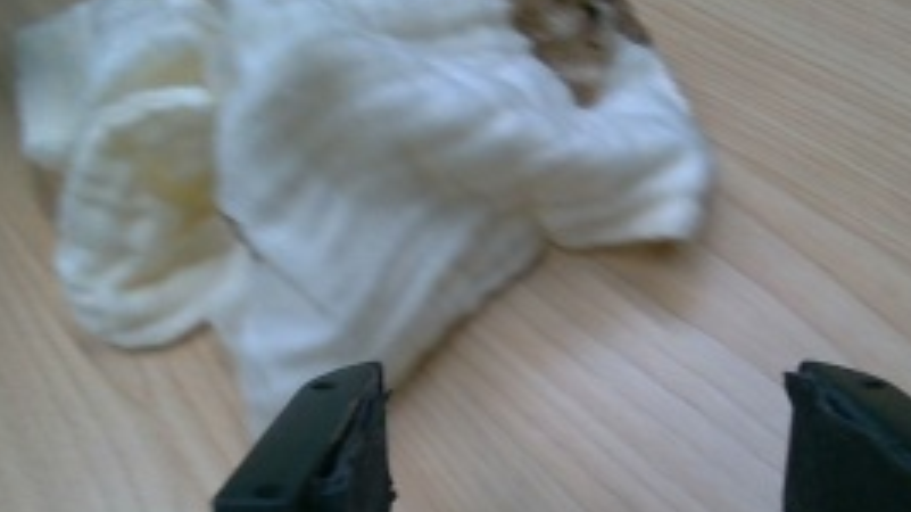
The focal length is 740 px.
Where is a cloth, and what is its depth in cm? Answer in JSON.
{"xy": [366, 158], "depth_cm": 14.4}
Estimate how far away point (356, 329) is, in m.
0.15
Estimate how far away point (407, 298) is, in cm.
15.6
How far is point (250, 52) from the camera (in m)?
0.14
